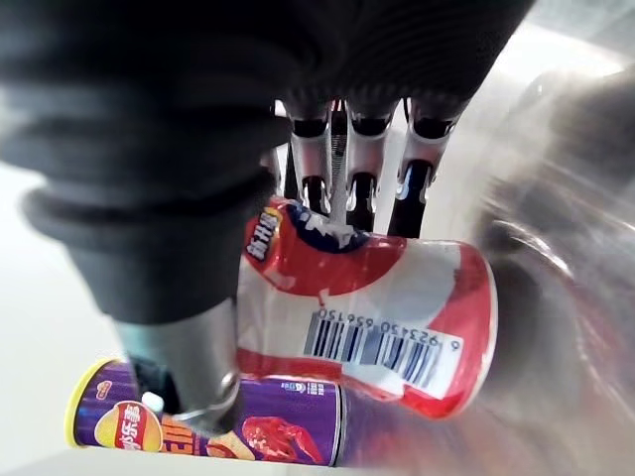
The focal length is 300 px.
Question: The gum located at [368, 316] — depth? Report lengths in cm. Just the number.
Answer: 9.9

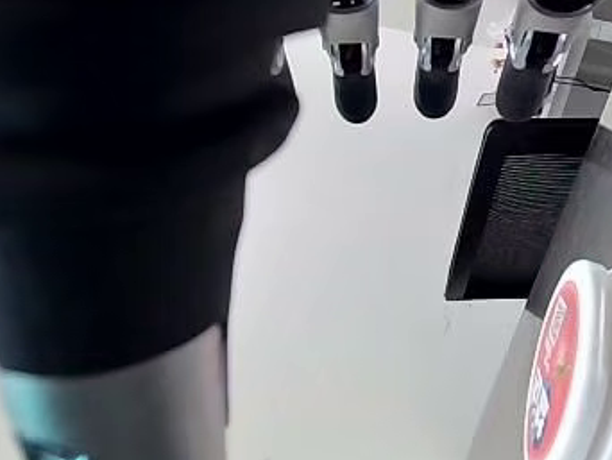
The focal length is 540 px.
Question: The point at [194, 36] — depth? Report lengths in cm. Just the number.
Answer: 5.1

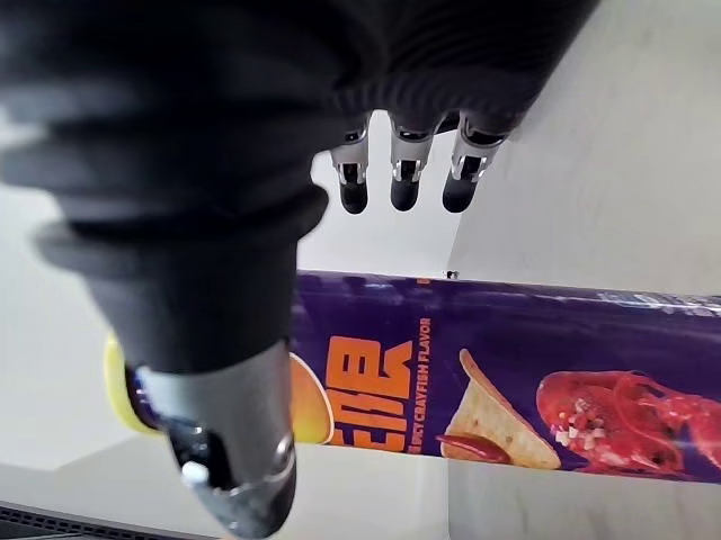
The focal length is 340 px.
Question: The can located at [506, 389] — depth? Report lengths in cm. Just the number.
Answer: 11.4

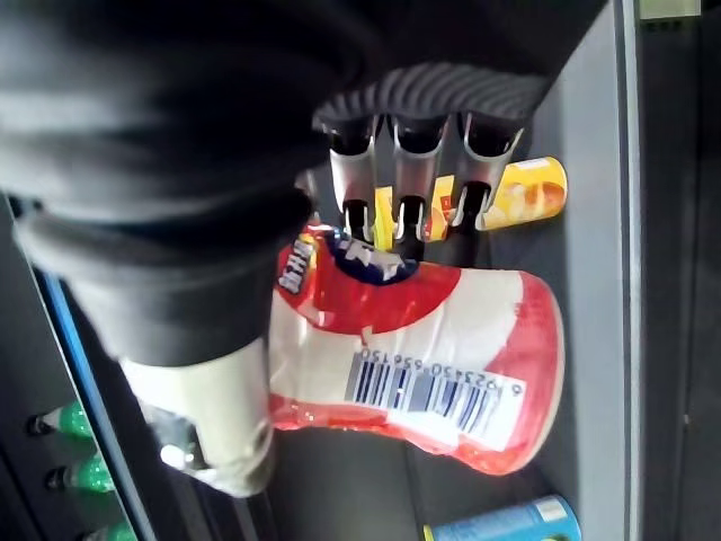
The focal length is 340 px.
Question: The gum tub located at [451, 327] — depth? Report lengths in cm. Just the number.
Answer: 9.8

